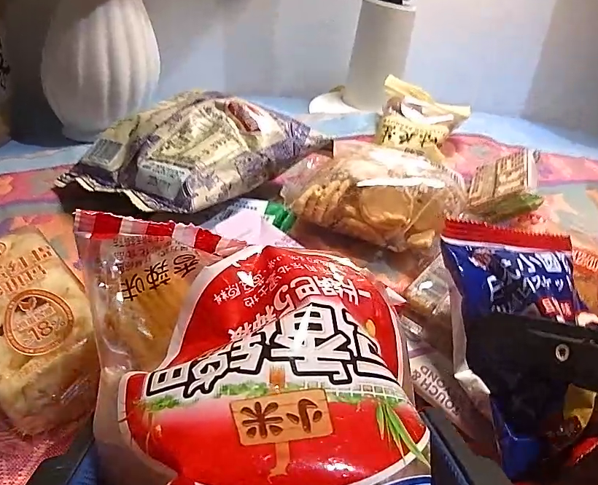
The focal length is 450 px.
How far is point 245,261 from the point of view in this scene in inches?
4.32

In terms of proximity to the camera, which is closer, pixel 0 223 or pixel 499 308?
pixel 499 308

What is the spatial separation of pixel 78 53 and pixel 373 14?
0.229 meters

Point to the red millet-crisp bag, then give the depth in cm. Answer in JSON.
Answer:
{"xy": [259, 384], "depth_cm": 8.3}

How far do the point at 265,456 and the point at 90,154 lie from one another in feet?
0.699

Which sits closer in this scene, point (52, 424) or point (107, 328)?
point (107, 328)

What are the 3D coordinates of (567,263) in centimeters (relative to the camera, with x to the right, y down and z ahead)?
(10.9, 0.6, 15.9)

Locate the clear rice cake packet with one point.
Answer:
(19, 325)

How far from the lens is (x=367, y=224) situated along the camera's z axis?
0.220m

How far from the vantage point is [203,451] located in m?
0.074

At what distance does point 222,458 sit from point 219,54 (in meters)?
0.393

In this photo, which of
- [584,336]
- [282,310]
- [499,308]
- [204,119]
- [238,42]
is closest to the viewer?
[282,310]

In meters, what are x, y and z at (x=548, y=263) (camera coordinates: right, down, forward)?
(0.098, 0.006, 0.158)

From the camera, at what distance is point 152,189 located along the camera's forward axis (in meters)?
0.191

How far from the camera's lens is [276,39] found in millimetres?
400

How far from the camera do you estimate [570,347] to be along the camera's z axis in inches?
4.70

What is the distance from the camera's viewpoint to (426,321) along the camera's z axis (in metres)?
0.188

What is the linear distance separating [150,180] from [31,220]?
8.2cm

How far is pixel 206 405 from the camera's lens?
0.080m
